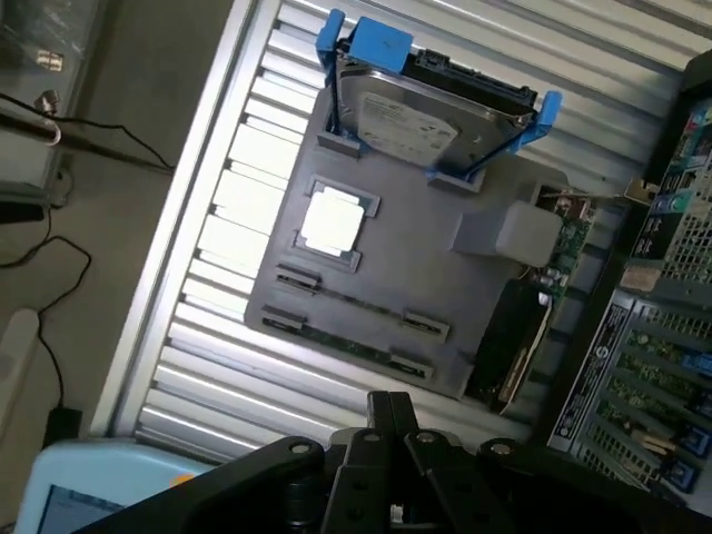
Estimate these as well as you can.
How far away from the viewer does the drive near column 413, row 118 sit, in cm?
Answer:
About 24.8 cm
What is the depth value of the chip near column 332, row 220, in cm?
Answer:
About 34.5 cm
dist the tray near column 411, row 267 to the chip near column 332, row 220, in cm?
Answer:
About 7.6 cm
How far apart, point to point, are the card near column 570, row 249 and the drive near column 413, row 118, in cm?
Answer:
About 14.1 cm
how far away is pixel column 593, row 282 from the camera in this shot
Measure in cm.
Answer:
About 36.9 cm
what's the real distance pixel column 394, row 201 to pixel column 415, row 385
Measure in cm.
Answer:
About 15.9 cm
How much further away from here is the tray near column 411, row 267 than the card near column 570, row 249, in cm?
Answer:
About 6.8 cm
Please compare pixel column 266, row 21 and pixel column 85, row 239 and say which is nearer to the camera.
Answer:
Pixel column 266, row 21
